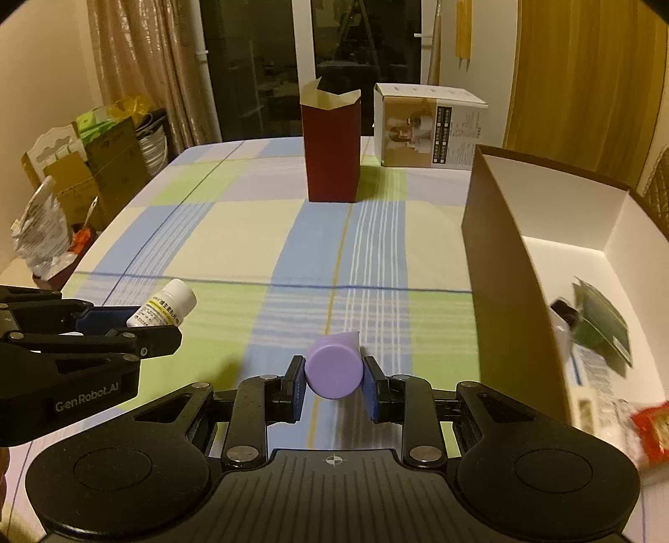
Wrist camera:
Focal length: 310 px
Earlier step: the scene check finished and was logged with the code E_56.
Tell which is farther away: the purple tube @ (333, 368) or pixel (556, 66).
Pixel (556, 66).
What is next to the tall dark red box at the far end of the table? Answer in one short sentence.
A white box with a picture printed on its side is next to it.
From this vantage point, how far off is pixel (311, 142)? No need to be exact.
37 centimeters.
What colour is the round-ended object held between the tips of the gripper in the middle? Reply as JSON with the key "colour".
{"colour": "purple"}
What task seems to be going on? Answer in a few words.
Robot grippers handling small items at a table
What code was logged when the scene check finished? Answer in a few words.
The code E_56
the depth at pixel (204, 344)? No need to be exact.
28 centimeters.
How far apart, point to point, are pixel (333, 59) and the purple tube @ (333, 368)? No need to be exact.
177 centimeters.
